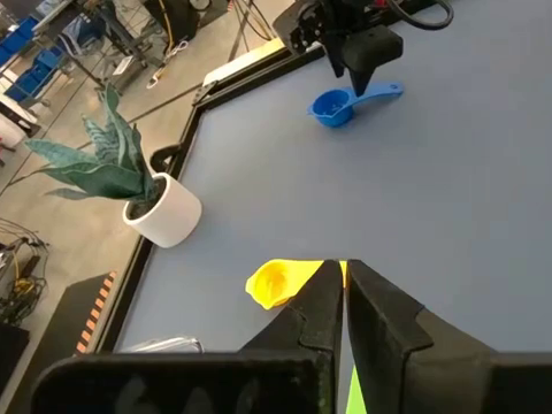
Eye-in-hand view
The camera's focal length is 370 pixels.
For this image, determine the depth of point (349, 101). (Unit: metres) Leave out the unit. 0.540
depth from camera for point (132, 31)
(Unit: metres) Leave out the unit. 5.097
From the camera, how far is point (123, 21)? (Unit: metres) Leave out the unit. 5.036
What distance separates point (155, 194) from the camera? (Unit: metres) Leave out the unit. 0.597
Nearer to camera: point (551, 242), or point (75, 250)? point (551, 242)
